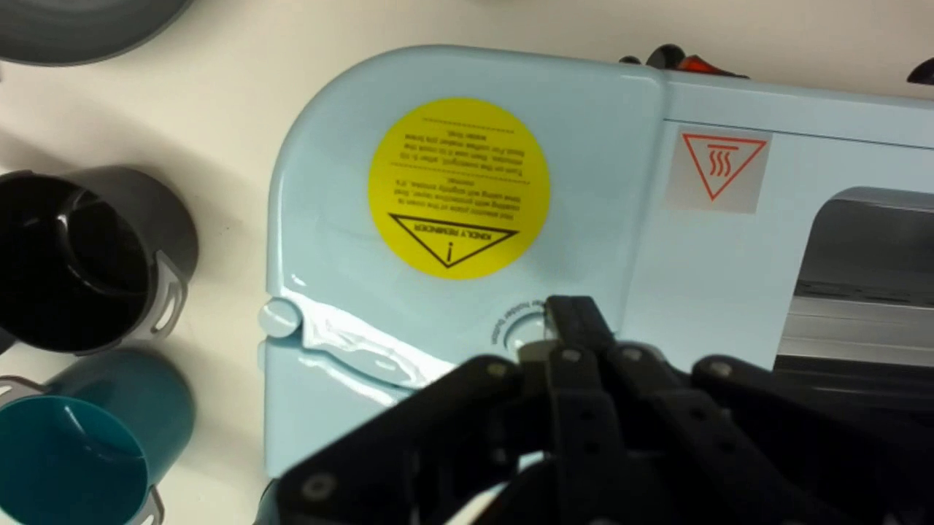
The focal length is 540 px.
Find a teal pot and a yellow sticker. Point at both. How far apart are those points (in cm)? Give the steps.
Teal pot: at (157, 401), depth: about 40.6 cm
Yellow sticker: at (460, 182), depth: about 19.1 cm
Difference in the image plane: about 26.8 cm
Depth difference = 40.6 - 19.1 = 21.5 cm
Distance = sqrt(difference in the image plane^2 + depth difference^2) = sqrt(26.8^2 + 21.5^2) = 34.4 cm
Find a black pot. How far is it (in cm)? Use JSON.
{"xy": [164, 211], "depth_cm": 36.1}
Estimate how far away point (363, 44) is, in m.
0.370
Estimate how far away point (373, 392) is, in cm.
21.3
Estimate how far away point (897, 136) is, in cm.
19.7
